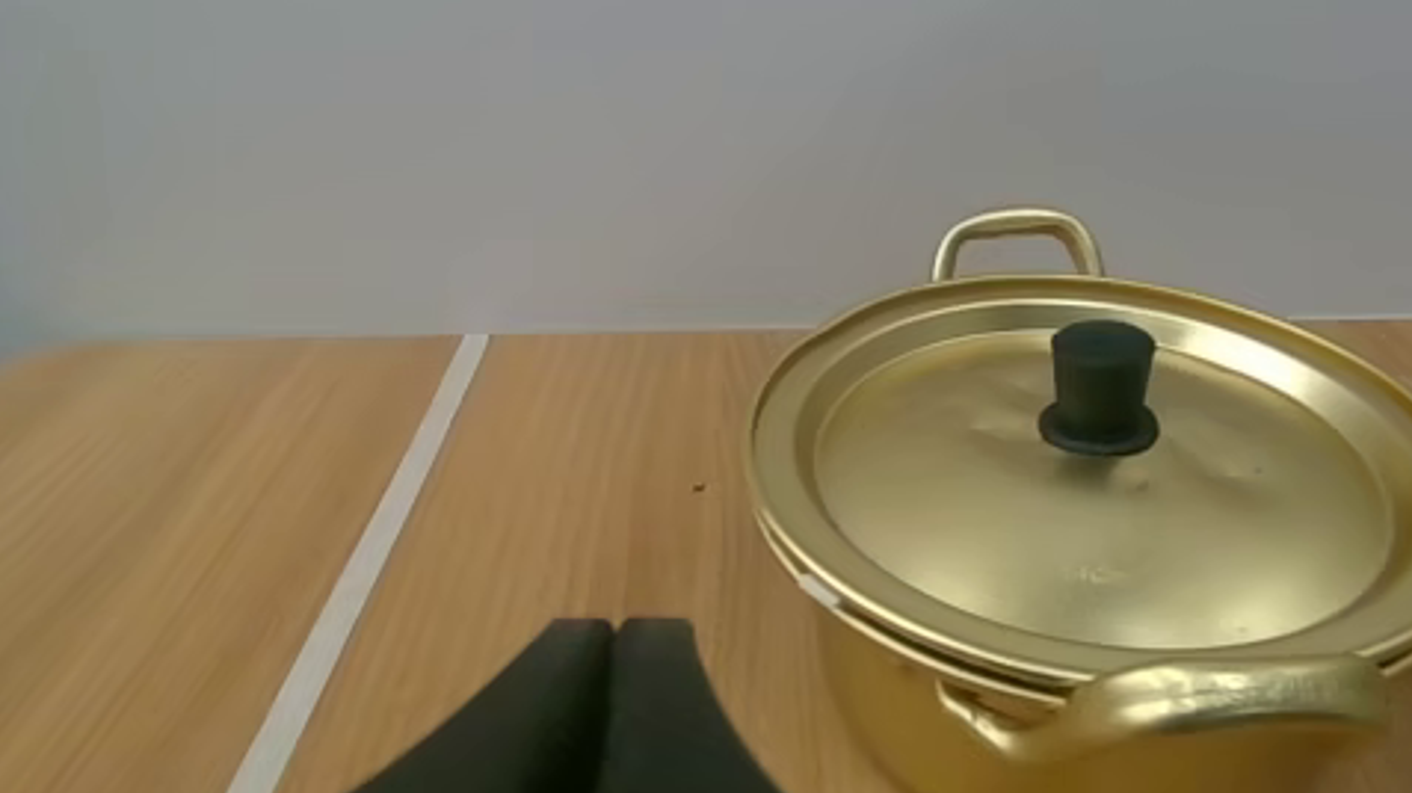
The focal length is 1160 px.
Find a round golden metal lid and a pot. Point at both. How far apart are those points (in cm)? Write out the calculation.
Round golden metal lid: at (1298, 516), depth ≈ 24.1 cm
Pot: at (1126, 542), depth ≈ 23.8 cm
Offset in the image plane ≈ 3.8 cm
Depth offset = 24.1 - 23.8 = 0.3 cm
Total distance = √(offset in the image plane² + depth offset²) = √(3.8² + 0.3²) = 3.8 cm
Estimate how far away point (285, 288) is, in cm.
49.3
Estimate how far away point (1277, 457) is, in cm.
25.9
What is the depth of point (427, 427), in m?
0.433
